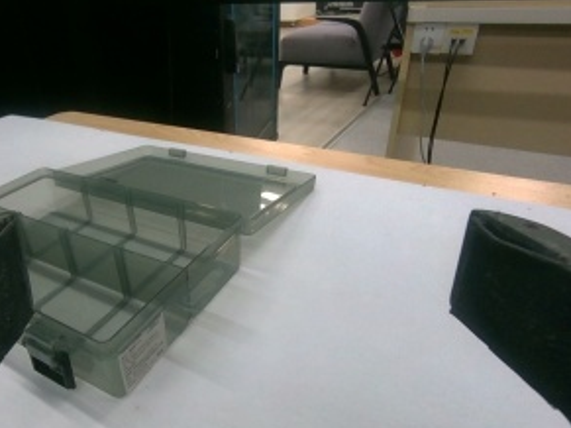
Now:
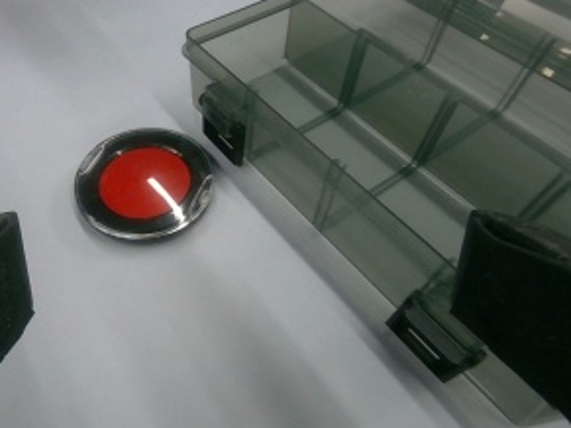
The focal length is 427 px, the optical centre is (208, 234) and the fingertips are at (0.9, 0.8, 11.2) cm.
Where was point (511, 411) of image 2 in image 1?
[115, 391]
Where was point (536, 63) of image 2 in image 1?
[130, 201]
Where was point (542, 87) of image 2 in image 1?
[141, 211]
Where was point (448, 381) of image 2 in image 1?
[76, 389]
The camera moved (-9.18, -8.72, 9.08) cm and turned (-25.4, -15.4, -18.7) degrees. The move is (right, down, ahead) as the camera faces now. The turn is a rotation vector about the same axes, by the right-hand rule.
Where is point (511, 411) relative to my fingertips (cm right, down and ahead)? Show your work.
In image 1: (115, 391)
Lens distortion: small
With the camera's turn undone = (115, 391) rotated by (25.4, 15.4, 18.7) degrees = (221, 179)
Disparity in x = 221 - 511 = -290 px
Pixels from centre = 221 - 208 = 13 px
Depth = (focal length * move right - pixels from centre * move ahead) / disparity = (427 * (-9.18) - 13 * 9.08) / (-290) = (-3919.86 - 118.04) / (-290) = -4037.9 / (-290) = 13.9 cm
Right of the camera = (x - centre x) * depth / focal length = (511 - 208) * 13.9 / 427 = 9.9 cm
Down from the camera = (y - centre y) * depth / focal length = (411 - 234) * 13.9 / 427 = 5.8 cm
From the fingertips = (right, down, depth) - fingertips = (9.9, 5.8, 13.9) - (0.9, 0.8, 11.2) = (9.0, 5.0, 2.7) cm
Between the fingers? no
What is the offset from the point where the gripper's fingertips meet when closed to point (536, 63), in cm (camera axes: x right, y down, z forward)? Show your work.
In image 1: (130, 201)
Lens distortion: small
With the camera's turn undone = (130, 201) rotated by (25.4, 15.4, 18.7) degrees = (294, -15)
Disparity in x = 294 - 536 = -242 px
Pixels from centre = 294 - 208 = 86 px
Depth = (focal length * move right - pixels from centre * move ahead) / disparity = (427 * (-9.18) - 86 * 9.08) / (-242) = (-3919.86 - 780.88) / (-242) = -4700.74 / (-242) = 19.4 cm
Right of the camera ~ 15.1 cm
Down from the camera ~ -7.9 cm
From the fingertips = (right, down, depth) - fingertips = (15.1, -7.9, 19.4) - (0.9, 0.8, 11.2) = (14.2, -8.7, 8.2) cm
Between the fingers? no
